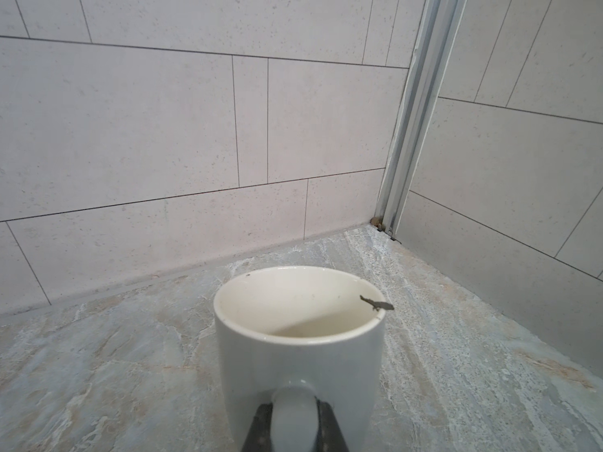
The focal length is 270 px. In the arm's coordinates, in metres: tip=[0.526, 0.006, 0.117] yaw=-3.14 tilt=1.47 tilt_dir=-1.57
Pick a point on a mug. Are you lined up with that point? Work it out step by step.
Mug: at (332, 338)
Going straight down, the gripper lands at: (291, 421)
Error right in the picture ≈ 0.014 m
Error up in the picture ≈ 0.014 m
Picture right, in the arm's axes = (cos(yaw), sin(yaw)) = (cos(-3.14), sin(-3.14)) = (-1.000, -0.002)
Picture up, in the arm's axes = (-sin(yaw), cos(yaw)) = (0.002, -1.000)
Move = error right × picture right + error up × picture up = 0.014 × (-1.000, -0.002) + 0.014 × (0.002, -1.000) = (-0.014, -0.014) m
Target = tip + move = (0.526, 0.006) + (-0.014, -0.014) = (0.512, -0.008) m
Length of the move = √((-0.014)² + (-0.014)²) = 0.01980 m
Lined up (within 0.02 m)? 0.01980 < 0.02, so yes
